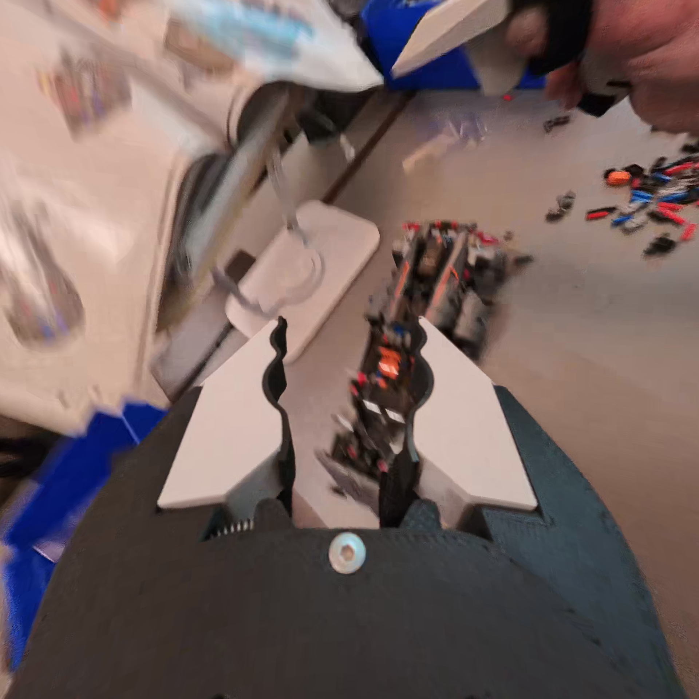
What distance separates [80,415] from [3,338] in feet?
0.229

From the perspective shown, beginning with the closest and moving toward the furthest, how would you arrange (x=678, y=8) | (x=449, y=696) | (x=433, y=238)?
1. (x=449, y=696)
2. (x=678, y=8)
3. (x=433, y=238)

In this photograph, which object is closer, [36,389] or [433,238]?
[36,389]

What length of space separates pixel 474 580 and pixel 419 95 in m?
0.598

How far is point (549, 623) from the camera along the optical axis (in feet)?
0.137

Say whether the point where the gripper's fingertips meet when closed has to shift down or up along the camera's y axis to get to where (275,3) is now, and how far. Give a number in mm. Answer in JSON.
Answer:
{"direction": "up", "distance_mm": 323}

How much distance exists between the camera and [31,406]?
0.201m

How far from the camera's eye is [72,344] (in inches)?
8.11

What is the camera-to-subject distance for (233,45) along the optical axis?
223 mm

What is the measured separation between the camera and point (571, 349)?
10.39 inches

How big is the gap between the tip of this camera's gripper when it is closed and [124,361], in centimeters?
17.3

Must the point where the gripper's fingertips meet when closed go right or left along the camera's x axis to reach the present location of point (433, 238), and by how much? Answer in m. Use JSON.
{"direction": "right", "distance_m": 0.082}

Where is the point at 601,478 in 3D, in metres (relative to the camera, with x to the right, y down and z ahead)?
(0.196, 0.100, 0.228)

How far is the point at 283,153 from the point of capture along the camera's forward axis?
2.015 ft

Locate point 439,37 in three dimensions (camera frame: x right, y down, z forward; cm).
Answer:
(5.0, -17.3, 16.2)

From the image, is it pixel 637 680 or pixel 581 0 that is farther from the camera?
pixel 581 0

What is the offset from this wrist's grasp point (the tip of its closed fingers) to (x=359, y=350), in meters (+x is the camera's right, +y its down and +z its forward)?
(0.012, 0.017, 0.197)

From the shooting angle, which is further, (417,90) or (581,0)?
(417,90)

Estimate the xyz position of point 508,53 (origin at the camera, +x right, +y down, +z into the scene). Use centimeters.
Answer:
(9.2, -17.2, 17.0)

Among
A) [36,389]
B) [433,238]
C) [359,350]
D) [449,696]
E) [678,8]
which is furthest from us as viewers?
[359,350]

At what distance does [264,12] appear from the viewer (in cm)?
27.8

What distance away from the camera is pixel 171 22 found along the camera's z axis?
0.210m

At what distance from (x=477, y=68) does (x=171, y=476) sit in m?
0.256

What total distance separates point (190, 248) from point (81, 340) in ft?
0.329

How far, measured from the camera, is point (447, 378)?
0.093 m

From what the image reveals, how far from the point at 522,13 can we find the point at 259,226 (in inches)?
16.92

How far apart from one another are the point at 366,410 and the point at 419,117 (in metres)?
0.444
